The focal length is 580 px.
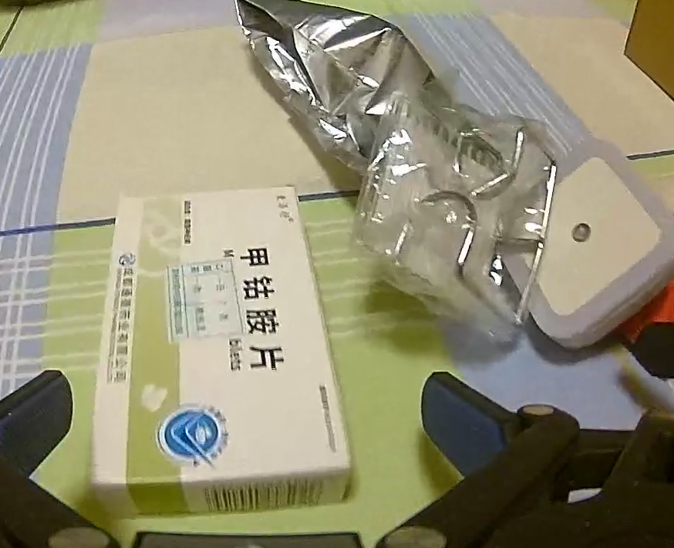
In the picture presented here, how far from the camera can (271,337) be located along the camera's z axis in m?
0.171

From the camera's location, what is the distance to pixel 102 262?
21.3 centimetres

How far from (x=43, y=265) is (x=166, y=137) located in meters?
0.093

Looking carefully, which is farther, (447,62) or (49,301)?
(447,62)

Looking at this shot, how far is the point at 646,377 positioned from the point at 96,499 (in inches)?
7.82

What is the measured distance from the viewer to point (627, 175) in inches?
7.57

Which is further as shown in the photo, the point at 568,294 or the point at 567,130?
the point at 567,130

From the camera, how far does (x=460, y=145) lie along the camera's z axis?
0.195m

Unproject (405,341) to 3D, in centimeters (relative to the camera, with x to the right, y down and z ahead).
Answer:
(2.5, 2.4, 20.4)

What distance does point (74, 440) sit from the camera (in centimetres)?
16.4

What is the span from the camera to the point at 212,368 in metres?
0.161

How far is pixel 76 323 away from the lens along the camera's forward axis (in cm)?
19.4

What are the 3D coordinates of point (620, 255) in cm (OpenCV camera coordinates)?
(9.8, -0.5, 18.1)

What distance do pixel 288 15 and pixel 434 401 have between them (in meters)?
0.218

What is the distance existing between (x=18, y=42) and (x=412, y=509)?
36.5cm

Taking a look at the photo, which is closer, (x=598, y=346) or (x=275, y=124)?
(x=598, y=346)

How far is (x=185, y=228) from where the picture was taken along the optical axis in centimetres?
19.9
